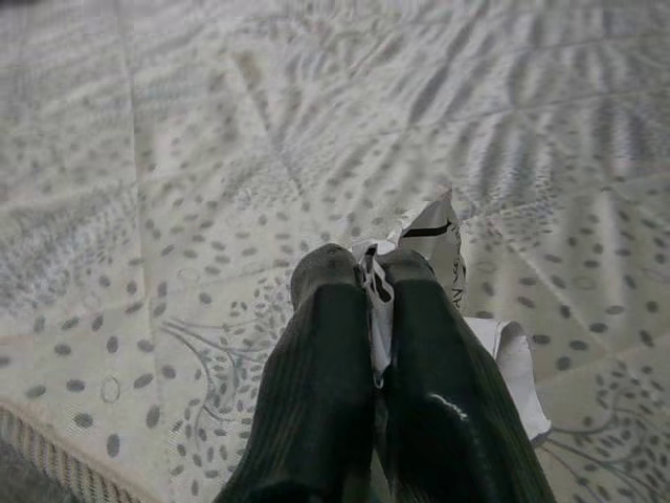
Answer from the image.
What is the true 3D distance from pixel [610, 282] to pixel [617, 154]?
Between pixel [610, 282] and pixel [617, 154], the distance is 13.2 cm.
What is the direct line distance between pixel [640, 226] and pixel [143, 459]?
The distance of pixel [640, 226] from pixel [143, 459] is about 28.7 cm.
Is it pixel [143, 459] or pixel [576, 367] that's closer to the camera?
Of the two, pixel [143, 459] and pixel [576, 367], the one nearest the camera is pixel [143, 459].
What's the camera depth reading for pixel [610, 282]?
From where the picture was taken, pixel [610, 282] is about 22.4 cm away.
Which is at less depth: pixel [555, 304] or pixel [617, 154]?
In the depth comparison of pixel [555, 304] and pixel [617, 154], the closer one is pixel [555, 304].
